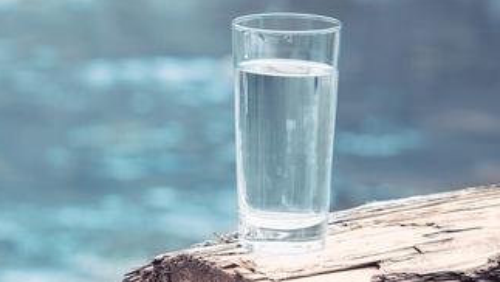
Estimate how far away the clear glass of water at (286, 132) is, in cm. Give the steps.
Edge pixels: (286, 12), (286, 253)
Physical size ≈ 14.4 cm
Apparent size = 253 − 12 = 241 px
Focal length ≈ 5640 px
Depth = focal length × physical size ÷ apparent size = 5640 × 14.4 ÷ 241 = 337.0 cm
